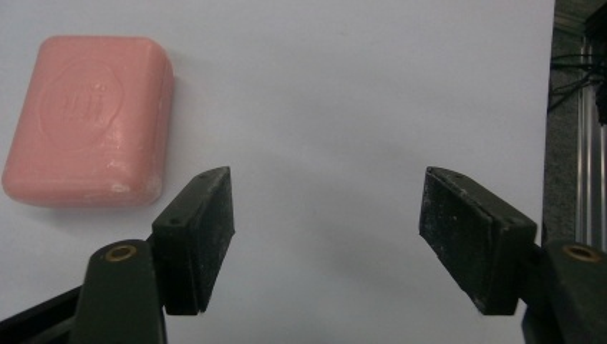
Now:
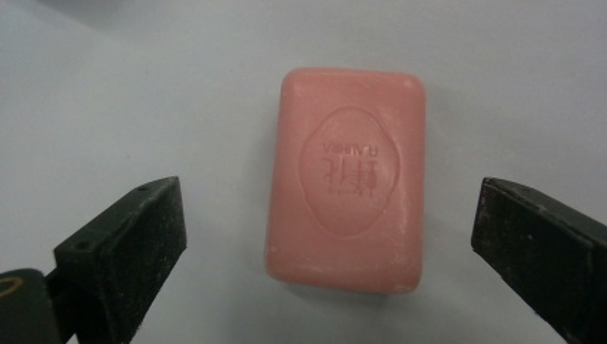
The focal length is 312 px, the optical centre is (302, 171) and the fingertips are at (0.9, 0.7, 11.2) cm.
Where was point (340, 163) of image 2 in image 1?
[74, 97]
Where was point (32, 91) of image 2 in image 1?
out of view
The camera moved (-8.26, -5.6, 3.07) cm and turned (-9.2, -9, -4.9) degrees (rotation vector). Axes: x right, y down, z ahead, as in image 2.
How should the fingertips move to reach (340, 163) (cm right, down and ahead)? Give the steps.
Match in image 1: (74, 97)
Lens distortion: small
Without the rotation = (74, 97) rotated by (9.2, 9, 4.9) degrees = (141, 35)
Shift in x = 141 - 340 = -199 px
Pixels from centre = 141 - 302 = -161 px
Depth = (focal length * move right - pixels from centre * move ahead) / shift = (312 * (-8.26) - (-161) * 3.07) / (-199) = (-2577.12 - (-494.27)) / (-199) = -2082.85 / (-199) = 10.5 cm
Right of the camera = (x - centre x) * depth / focal length = (340 - 302) * 10.5 / 312 = 1.3 cm
Down from the camera = (y - centre y) * depth / focal length = (163 - 171) * 10.5 / 312 = -0.3 cm
From the fingertips = (right, down, depth) - fingertips = (1.3, -0.3, 10.5) - (0.9, 0.7, 11.2) = (0.4, -1.0, -0.7) cm
If I closed now, would that point be between the fingertips? maybe
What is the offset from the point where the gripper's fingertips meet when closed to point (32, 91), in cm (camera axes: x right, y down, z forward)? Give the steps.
Match in image 1: out of view, so can't triangulate
Depth by eye ≈ 15.1 cm
Right of the camera = (x - centre x) * depth / focal length = (32 - 302) * 15.1 / 312 = -13.1 cm
Down from the camera = (y - centre y) * depth / focal length = (91 - 171) * 15.1 / 312 = -3.9 cm
From the fingertips = (right, down, depth) - fingertips = (-13.1, -3.9, 15.1) - (0.9, 0.7, 11.2) = (-14.0, -4.6, 3.9) cm
If I closed now, would that point be between the fingertips? no
